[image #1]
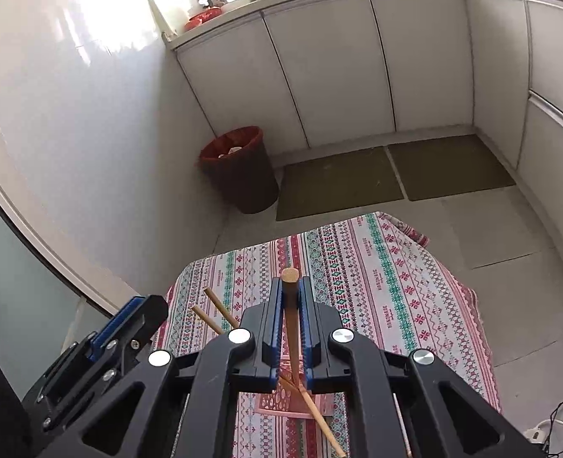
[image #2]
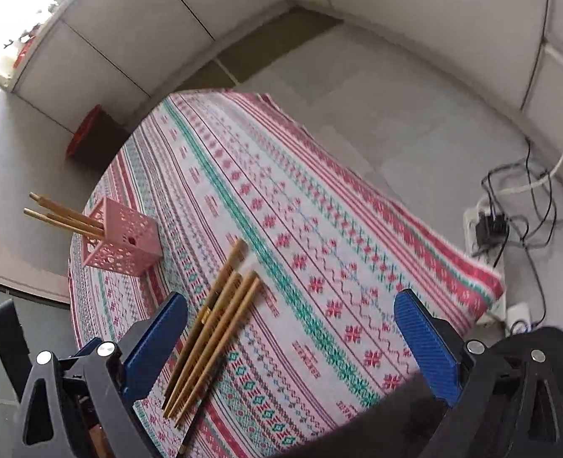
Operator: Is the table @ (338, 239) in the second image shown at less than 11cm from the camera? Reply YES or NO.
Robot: NO
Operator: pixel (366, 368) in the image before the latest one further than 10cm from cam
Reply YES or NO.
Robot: NO
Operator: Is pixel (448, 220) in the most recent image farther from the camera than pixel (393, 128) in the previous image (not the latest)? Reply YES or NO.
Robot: NO
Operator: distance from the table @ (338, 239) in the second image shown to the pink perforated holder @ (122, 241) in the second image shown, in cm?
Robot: 25.1
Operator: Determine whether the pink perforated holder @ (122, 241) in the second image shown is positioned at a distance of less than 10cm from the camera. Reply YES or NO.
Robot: NO
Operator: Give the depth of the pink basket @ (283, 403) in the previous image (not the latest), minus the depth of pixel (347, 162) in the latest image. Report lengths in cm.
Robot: -29.8
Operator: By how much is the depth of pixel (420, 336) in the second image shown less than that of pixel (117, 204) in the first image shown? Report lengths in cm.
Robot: 49.4
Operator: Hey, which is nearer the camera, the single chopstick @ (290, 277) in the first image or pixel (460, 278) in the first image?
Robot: single chopstick @ (290, 277) in the first image
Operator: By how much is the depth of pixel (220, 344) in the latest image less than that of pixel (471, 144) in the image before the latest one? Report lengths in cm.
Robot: 64.2
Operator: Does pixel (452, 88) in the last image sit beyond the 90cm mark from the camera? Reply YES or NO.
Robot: NO
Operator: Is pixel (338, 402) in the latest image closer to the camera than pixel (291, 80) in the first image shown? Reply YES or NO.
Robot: YES
